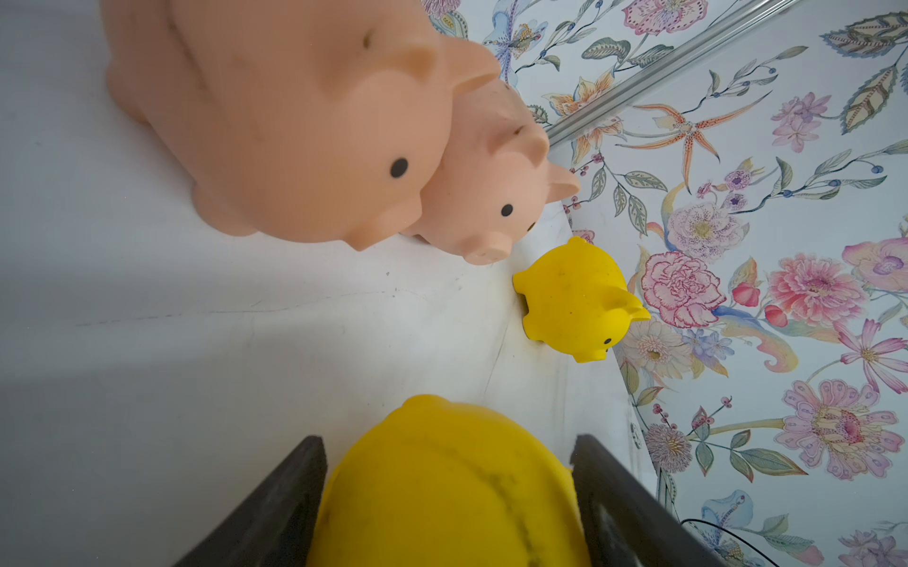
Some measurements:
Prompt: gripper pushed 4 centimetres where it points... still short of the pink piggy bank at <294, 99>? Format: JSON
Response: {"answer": false}

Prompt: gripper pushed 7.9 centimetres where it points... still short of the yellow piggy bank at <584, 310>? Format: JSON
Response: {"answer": true}

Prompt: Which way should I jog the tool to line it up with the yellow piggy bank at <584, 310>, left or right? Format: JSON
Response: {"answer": "right"}

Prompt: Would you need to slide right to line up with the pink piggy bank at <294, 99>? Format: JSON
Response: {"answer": false}

